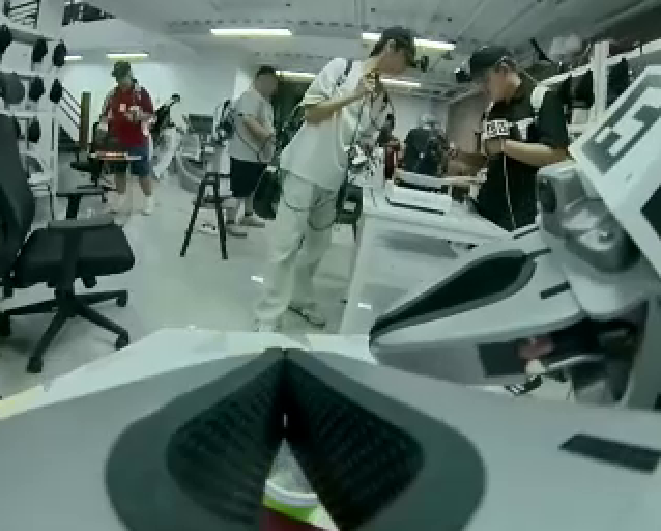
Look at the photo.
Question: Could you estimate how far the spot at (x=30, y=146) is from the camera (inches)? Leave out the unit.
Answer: 84.8

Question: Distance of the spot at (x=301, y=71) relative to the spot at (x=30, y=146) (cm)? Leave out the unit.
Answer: 381.9

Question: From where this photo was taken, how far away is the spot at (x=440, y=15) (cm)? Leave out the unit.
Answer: 307.5

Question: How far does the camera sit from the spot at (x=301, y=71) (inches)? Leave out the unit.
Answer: 162.4

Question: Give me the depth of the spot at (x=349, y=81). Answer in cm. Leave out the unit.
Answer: 127.4

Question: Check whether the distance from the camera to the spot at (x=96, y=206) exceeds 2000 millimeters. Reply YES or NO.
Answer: YES.

